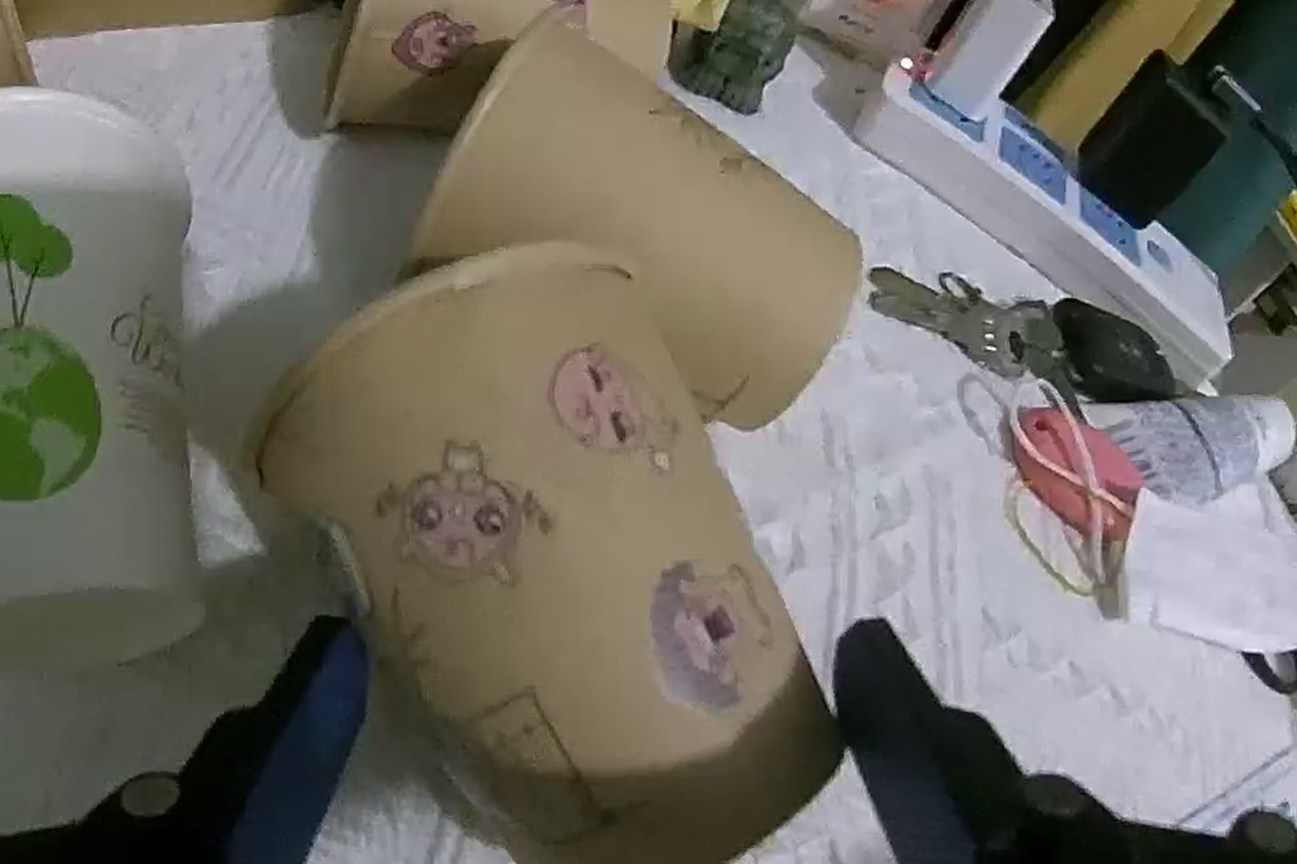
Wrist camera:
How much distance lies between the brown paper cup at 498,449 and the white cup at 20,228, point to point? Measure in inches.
3.1 in
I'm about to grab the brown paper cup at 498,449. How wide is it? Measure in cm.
5.2 cm
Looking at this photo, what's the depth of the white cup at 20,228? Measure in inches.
3.8 in
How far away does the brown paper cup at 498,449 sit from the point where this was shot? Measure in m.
0.097 m
